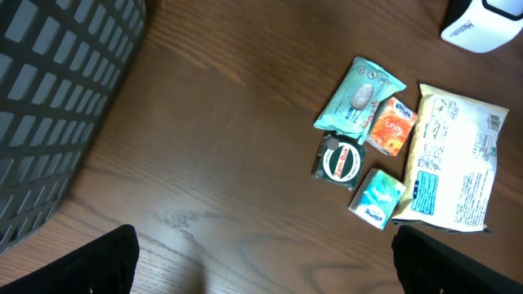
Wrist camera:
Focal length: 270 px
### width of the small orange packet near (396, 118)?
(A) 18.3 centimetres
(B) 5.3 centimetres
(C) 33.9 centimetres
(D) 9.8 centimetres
(B) 5.3 centimetres

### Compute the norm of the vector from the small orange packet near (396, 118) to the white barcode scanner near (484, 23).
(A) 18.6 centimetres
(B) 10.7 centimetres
(A) 18.6 centimetres

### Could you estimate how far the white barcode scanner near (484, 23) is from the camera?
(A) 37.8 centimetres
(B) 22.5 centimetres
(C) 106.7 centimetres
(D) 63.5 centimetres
(A) 37.8 centimetres

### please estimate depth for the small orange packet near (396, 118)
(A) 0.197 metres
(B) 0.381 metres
(B) 0.381 metres

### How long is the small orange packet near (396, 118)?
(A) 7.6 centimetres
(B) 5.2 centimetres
(A) 7.6 centimetres

